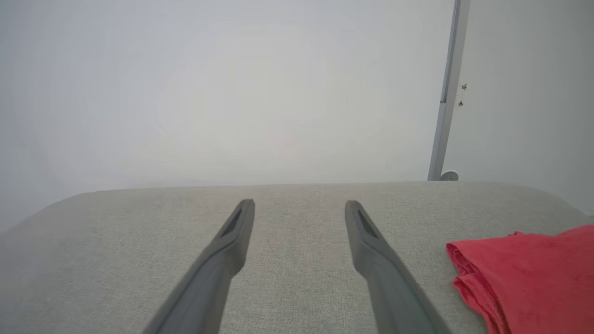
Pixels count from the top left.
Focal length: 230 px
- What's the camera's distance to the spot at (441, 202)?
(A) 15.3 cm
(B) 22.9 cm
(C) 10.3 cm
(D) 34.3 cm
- (D)
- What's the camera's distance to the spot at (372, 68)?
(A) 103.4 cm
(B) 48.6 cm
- (B)
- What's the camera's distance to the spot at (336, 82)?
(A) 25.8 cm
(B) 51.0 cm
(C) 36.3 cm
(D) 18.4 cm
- (B)
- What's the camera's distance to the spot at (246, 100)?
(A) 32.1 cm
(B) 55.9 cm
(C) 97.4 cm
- (B)
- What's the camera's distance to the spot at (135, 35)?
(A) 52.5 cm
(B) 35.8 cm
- (A)
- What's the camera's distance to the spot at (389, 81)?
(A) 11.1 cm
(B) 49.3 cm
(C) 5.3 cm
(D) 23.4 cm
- (B)
